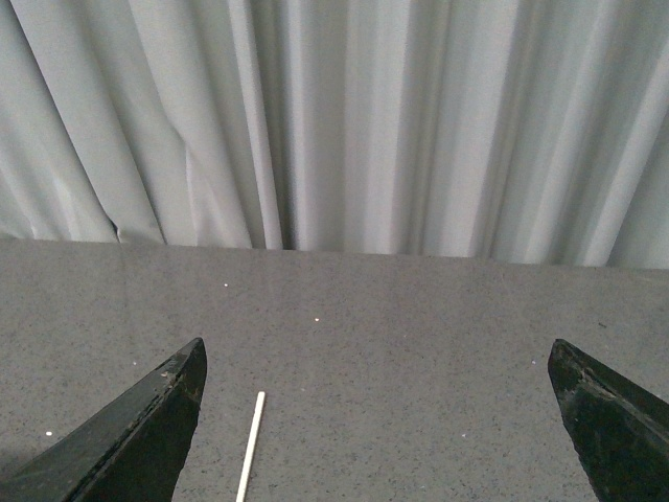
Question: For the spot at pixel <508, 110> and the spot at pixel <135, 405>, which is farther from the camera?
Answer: spot at pixel <508, 110>

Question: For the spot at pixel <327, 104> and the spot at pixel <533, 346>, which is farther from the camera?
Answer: spot at pixel <327, 104>

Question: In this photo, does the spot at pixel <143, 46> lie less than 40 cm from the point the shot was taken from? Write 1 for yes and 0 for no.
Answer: 0

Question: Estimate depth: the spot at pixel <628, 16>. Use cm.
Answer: 51.8

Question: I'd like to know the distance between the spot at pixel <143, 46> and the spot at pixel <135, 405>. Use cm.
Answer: 59.7

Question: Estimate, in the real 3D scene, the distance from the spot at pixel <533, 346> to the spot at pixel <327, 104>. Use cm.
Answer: 43.2

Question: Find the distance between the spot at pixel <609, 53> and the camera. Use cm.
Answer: 53.6

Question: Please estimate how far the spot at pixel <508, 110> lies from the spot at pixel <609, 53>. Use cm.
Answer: 13.4

